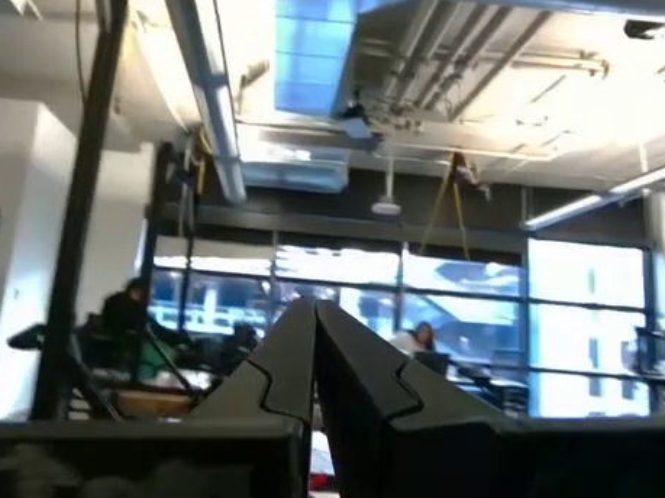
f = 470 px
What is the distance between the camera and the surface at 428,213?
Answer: 5.0 meters
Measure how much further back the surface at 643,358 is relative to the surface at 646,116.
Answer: 0.6 meters
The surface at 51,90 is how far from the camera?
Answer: 3.4 meters
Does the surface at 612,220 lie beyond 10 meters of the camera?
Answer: nope
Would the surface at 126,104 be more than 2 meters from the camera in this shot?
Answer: yep
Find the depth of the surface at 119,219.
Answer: 4.1 meters
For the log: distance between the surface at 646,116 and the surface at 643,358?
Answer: 2.0 meters
